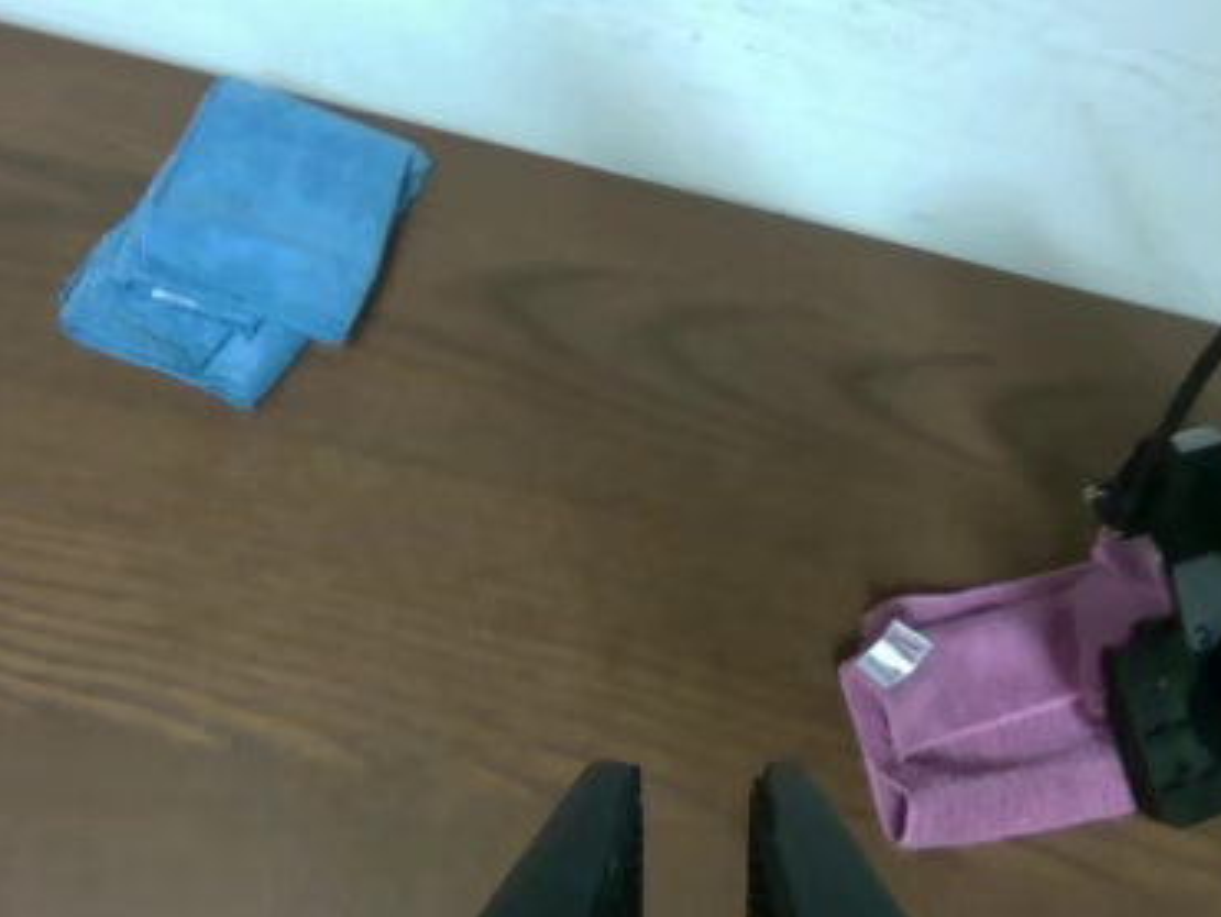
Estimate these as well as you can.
1. If this photo were flipped horizontally, which side would the small white tag at <895, 651> be on, left or right?
Left.
2. From the camera's own point of view, is the blue cloth at <229, 272> toward its right or left?
Left.
